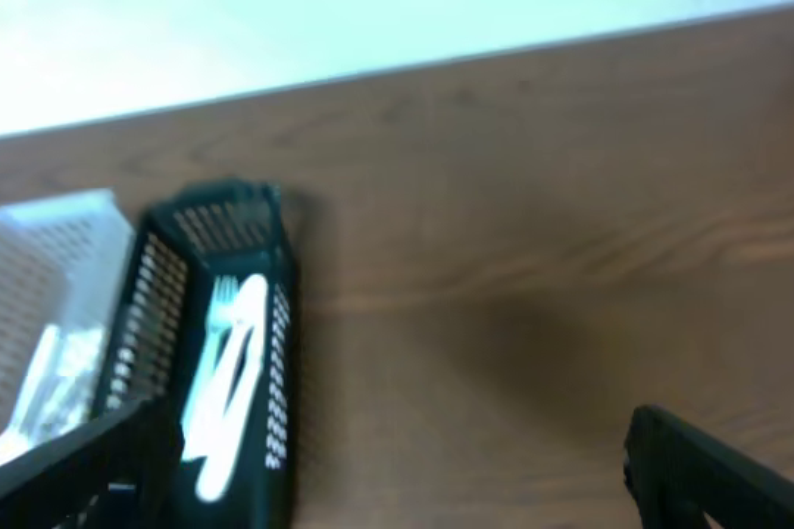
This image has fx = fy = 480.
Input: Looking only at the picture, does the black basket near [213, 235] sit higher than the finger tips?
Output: yes
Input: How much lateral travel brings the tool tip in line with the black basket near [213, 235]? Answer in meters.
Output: 0.178m to the left
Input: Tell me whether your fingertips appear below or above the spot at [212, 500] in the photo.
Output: above
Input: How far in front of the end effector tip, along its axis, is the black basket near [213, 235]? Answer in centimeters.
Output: 34.7cm
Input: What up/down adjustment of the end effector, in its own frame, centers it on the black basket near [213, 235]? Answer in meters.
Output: 0.093m down
